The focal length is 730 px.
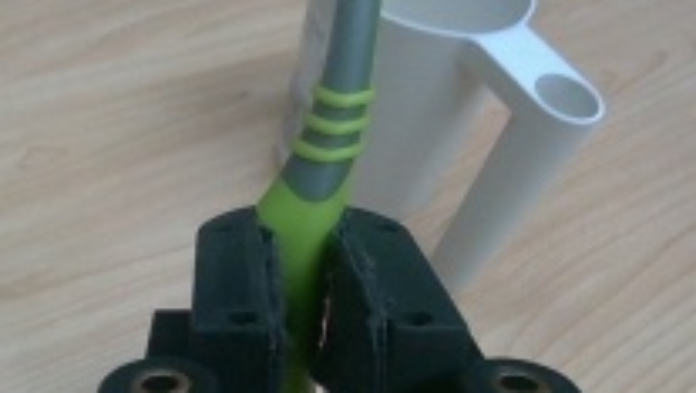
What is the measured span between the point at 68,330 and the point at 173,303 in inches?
1.51

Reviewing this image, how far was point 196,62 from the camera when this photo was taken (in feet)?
1.151

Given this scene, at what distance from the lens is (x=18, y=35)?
1.086 feet

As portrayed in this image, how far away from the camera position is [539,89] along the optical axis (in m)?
0.233

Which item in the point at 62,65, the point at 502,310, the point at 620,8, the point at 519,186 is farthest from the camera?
the point at 620,8

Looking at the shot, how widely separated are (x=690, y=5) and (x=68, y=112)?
403 millimetres

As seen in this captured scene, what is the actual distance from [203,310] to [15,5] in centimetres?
32.0

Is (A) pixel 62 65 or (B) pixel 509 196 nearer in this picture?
(B) pixel 509 196

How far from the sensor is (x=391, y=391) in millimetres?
79

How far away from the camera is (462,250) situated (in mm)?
274

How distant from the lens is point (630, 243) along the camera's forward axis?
34.6cm

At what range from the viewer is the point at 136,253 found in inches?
10.49

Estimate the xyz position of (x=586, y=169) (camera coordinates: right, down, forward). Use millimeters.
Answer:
(111, -12, 373)

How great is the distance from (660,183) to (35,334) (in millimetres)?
299

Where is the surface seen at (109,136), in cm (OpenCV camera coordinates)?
(-10.2, -2.6, 30.3)

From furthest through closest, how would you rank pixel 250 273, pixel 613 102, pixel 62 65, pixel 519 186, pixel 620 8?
pixel 620 8 > pixel 613 102 > pixel 62 65 > pixel 519 186 > pixel 250 273

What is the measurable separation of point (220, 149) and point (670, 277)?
0.665 ft

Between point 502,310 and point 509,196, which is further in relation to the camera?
point 502,310

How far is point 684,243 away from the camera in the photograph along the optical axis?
356 millimetres

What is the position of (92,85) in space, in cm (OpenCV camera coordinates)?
(-11.6, -5.1, 32.1)

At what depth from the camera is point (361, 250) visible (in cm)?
9.7

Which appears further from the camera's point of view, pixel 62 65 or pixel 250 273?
pixel 62 65

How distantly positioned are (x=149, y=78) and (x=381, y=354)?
0.281 meters
